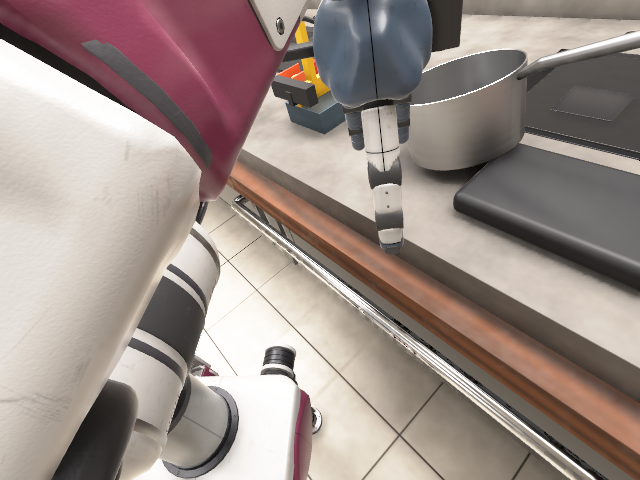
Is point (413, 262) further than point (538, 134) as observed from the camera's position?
No

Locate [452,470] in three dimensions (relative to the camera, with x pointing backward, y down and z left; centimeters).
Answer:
(-109.5, 75.0, -43.1)

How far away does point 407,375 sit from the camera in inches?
52.17

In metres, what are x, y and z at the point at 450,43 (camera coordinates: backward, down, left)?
(-0.223, -0.130, -0.086)

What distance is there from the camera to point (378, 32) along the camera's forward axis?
19.1 cm

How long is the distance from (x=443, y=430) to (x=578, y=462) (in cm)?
73.9

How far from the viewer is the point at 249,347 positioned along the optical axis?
1565 mm

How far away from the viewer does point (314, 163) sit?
83.6cm

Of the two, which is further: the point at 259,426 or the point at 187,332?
the point at 259,426

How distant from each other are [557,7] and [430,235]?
104.1 centimetres

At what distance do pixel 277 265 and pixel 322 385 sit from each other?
2.355 feet

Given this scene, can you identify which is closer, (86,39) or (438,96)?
(86,39)

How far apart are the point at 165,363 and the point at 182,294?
0.081m

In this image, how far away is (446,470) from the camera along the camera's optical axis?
1.098 metres

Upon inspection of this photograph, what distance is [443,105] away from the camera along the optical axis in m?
0.568

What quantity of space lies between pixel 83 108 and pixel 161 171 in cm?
1.3

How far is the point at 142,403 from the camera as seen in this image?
1.097 ft

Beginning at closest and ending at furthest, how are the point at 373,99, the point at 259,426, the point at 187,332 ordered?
1. the point at 373,99
2. the point at 187,332
3. the point at 259,426

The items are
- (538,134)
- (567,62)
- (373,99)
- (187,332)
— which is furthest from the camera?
(538,134)

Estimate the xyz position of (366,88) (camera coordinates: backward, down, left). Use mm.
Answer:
(-209, -94, -29)

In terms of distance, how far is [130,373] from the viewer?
331mm

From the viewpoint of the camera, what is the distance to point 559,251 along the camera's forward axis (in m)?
0.500

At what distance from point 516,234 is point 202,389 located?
681 millimetres
